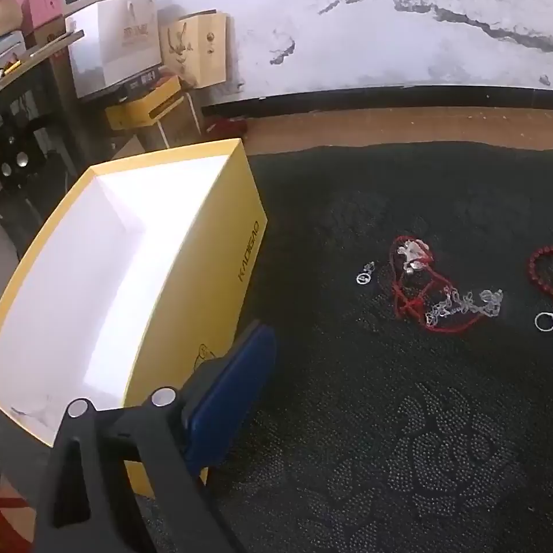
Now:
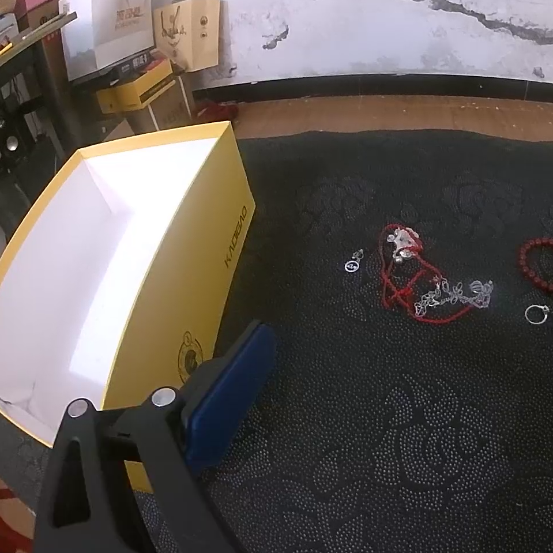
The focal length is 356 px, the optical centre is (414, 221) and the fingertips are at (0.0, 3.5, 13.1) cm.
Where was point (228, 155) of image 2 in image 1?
[239, 171]
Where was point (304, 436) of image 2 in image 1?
[319, 445]
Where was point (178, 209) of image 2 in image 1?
[191, 225]
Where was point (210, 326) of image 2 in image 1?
[225, 338]
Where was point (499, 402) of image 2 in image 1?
[510, 408]
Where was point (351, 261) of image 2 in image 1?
[363, 273]
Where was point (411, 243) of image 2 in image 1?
[421, 255]
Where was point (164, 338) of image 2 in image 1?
[179, 351]
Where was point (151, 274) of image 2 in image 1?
[166, 290]
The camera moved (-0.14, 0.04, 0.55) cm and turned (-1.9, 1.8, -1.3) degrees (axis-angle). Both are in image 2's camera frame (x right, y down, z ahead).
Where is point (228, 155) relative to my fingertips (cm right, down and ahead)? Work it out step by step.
In image 1: (239, 171)
Lens distortion: too large to triangulate
Depth ≈ 29.0 cm
Right of the camera ≈ -17.1 cm
Down from the camera ≈ -6.0 cm
From the fingertips = (right, down, depth) − fingertips = (-17.1, -6.0, 29.0) − (0.0, 3.5, 13.1) = (-17.1, -9.5, 15.9) cm
If I closed now, would that point be between the fingertips? no
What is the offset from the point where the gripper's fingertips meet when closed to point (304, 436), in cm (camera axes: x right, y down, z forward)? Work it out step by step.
In image 1: (319, 445)
Lens distortion: too large to triangulate
Depth ≈ 20.4 cm
Right of the camera ≈ -7.6 cm
Down from the camera ≈ 14.9 cm
From the fingertips = (right, down, depth) − fingertips = (-7.6, 14.9, 20.4) − (0.0, 3.5, 13.1) = (-7.6, 11.4, 7.3) cm
If I closed now, would that point be between the fingertips? no
